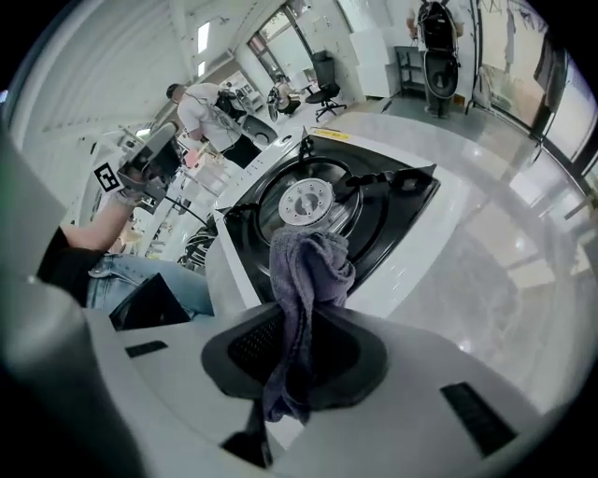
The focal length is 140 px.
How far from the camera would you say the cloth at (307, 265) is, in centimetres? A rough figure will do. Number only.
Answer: 8
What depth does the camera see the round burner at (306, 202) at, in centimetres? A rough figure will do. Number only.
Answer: 17
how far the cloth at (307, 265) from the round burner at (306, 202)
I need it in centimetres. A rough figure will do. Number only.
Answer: 11
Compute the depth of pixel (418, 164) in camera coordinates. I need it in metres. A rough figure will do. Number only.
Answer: 0.12
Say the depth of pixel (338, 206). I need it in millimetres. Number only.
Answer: 148
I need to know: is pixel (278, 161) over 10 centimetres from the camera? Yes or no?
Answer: yes
